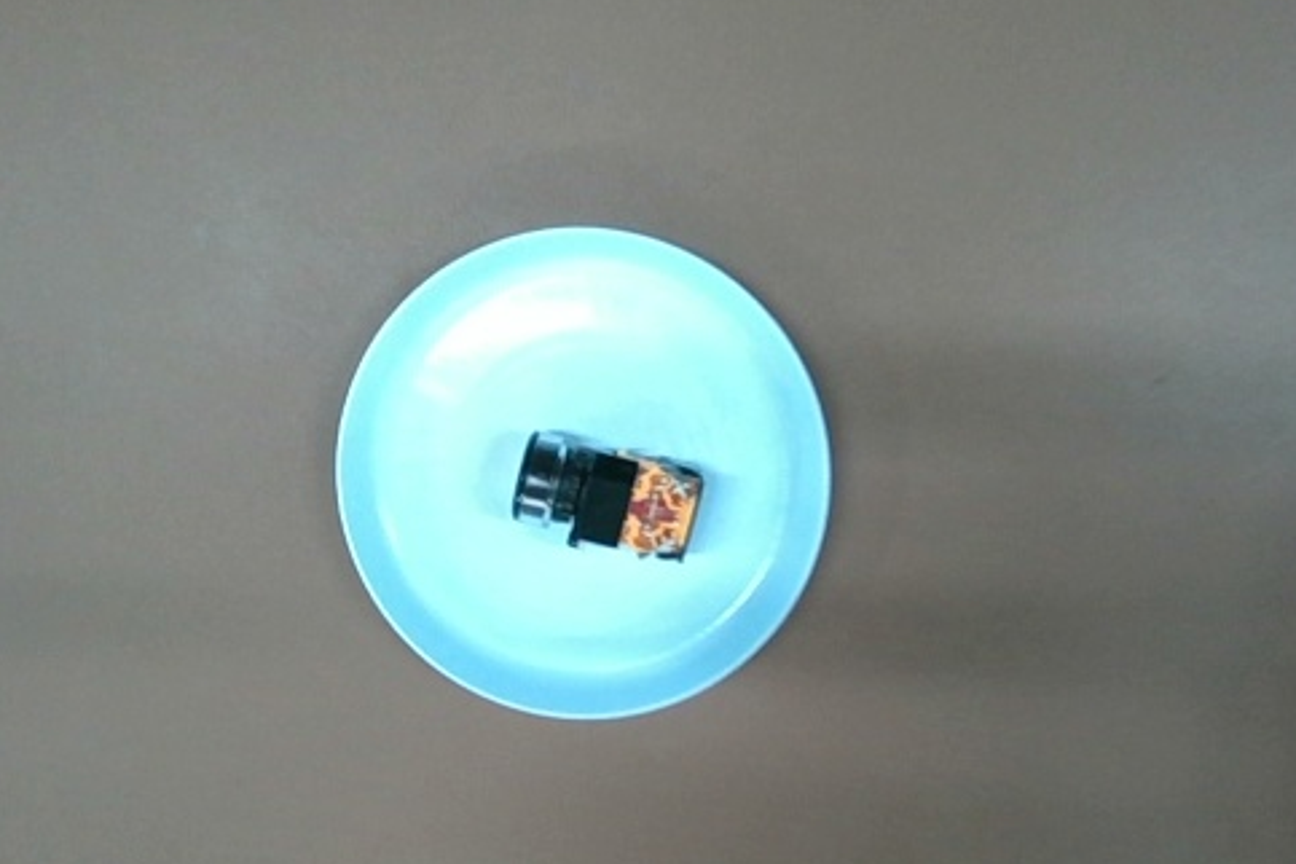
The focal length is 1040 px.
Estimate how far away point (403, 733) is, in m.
0.43
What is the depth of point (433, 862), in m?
0.45
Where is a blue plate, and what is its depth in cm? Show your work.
Location: (605, 336)
Endpoints: (339, 473), (827, 473)
Size in the image = 827 - 339 = 488 px
Physical size ~ 18.4 cm
Distance = focal length * physical size / size in the image = 1040 * 18.4 / 488 = 39.2 cm
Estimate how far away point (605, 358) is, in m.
0.39
